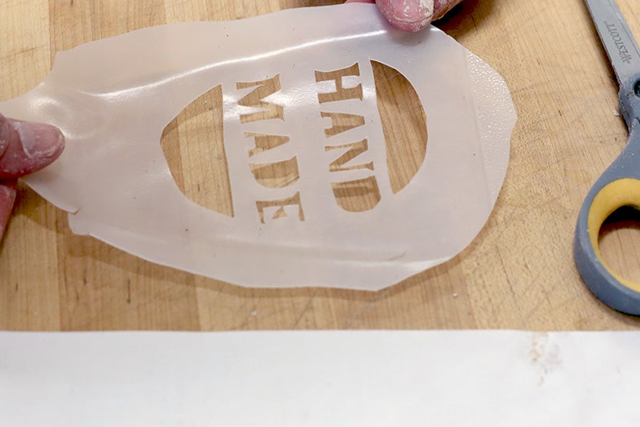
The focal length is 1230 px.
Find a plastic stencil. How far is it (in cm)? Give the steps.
Position in the image: (279, 147)
Opposite edges: (0, 109), (509, 151)
Apparent size = sqrt((509 - 0)^2 + (151 - 109)^2) = 511 px
True size: about 20.0 cm
Distance = focal length * true size / apparent size = 1230 * 20.0 / 511 = 48.1 cm
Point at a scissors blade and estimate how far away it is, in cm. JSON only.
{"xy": [607, 19], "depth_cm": 50.5}
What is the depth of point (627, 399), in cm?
43.6
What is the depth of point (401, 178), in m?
0.47
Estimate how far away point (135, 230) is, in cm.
45.7
